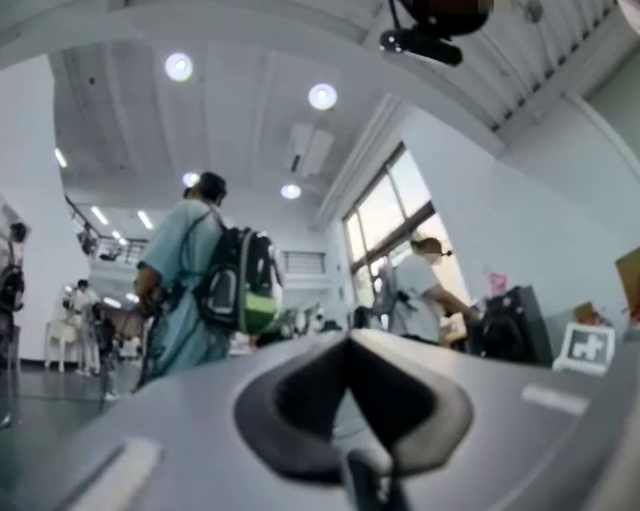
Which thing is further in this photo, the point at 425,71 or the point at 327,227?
the point at 327,227

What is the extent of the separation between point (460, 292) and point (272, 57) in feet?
18.895

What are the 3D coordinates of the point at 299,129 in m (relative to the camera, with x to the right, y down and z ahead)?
(-0.548, -2.953, 4.155)

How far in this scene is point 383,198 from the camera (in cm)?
449.2

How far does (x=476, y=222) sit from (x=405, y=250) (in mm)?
1770

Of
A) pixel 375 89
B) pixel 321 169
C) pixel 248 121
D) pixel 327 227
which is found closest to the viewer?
pixel 375 89

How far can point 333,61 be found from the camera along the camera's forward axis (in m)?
0.946

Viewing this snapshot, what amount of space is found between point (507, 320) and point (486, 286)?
982 mm

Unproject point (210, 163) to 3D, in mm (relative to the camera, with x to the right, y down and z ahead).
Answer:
(-3602, -2855, 5689)

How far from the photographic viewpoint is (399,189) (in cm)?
392.4

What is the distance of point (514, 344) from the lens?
1059mm

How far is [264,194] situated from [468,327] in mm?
7051

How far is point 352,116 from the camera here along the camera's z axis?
4336 mm

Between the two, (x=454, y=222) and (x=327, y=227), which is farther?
(x=327, y=227)

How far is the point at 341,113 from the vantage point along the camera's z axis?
429.6 centimetres

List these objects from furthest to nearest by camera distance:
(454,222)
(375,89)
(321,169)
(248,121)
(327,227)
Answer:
(327,227), (321,169), (248,121), (375,89), (454,222)

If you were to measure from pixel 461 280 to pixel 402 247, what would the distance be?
56.85 inches

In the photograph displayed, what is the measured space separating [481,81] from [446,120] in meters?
0.638

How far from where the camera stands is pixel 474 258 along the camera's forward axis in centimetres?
209.7

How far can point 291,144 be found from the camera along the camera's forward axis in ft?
15.034

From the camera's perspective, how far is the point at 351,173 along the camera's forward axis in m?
4.910

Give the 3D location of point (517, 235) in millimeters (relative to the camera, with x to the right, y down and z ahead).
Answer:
(2163, -168, 1577)

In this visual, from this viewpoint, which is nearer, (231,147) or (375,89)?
(375,89)
